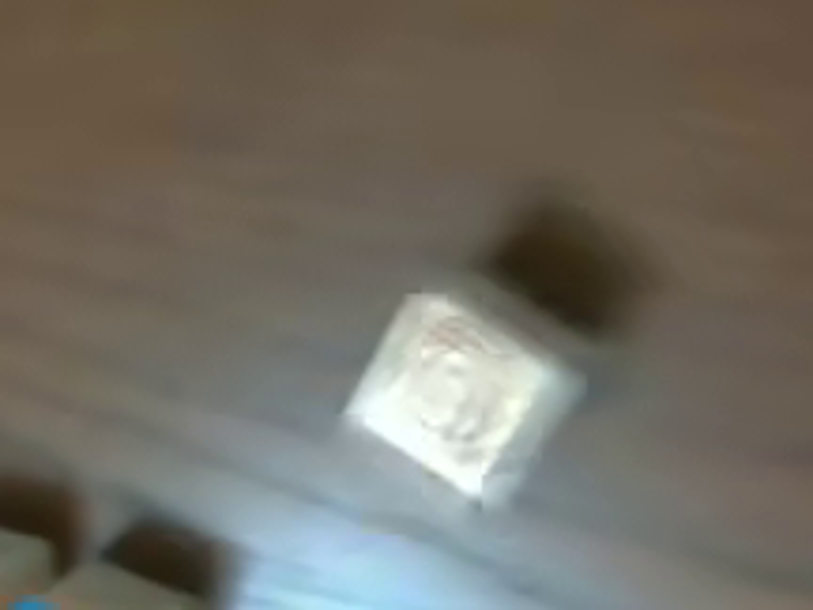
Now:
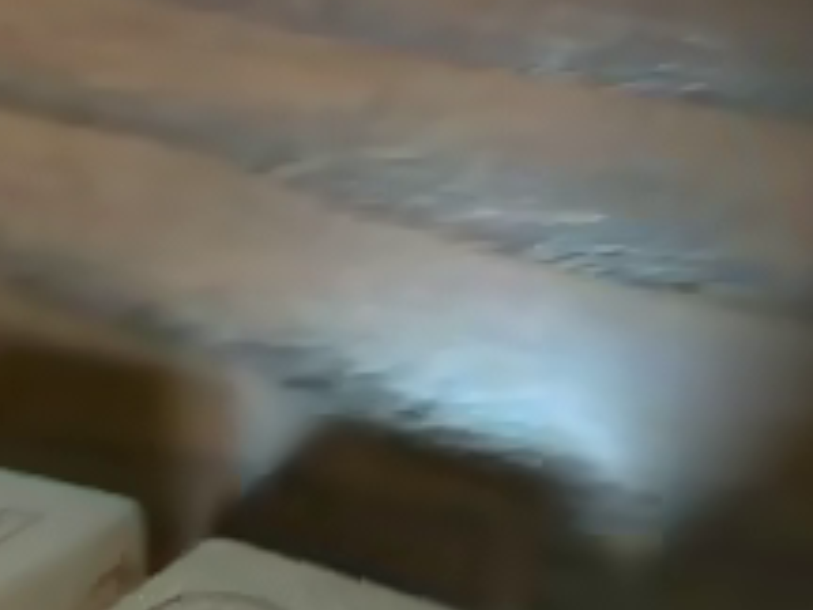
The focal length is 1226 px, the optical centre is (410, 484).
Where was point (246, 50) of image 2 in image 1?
[107, 400]
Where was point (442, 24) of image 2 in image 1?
[173, 401]
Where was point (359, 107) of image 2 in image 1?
[145, 424]
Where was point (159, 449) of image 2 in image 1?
[64, 541]
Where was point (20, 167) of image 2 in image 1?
[18, 429]
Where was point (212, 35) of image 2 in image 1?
[96, 393]
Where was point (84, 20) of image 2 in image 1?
[49, 381]
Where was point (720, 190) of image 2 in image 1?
[258, 464]
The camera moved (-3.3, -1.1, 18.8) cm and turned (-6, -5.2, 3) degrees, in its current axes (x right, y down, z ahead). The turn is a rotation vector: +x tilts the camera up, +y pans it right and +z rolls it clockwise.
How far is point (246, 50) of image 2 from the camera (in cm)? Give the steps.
Same point in image 1: (107, 400)
Lens distortion: small
With the camera's turn undone = (107, 400) rotated by (6, 5.2, -3) degrees = (213, 285)
Disparity in y = 285 - 50 = 235 px
Pixels from centre = 285 - 484 = -199 px
Depth = (focal length * move down - pixels from centre * move ahead) / disparity = (1226 * (-1.1) - (-199) * 18.8) / 235 = (-1348.6 - (-3741.2)) / 235 = 2392.6 / 235 = 10.2 cm
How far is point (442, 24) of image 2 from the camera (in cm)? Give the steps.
Same point in image 1: (173, 401)
Lens distortion: small
With the camera's turn undone = (173, 401) rotated by (6, 5.2, -3) degrees = (277, 282)
Disparity in y = 282 - 24 = 258 px
Pixels from centre = 282 - 484 = -202 px
Depth = (focal length * move down - pixels from centre * move ahead) / disparity = (1226 * (-1.1) - (-202) * 18.8) / 258 = (-1348.6 - (-3797.6)) / 258 = 2449 / 258 = 9.5 cm
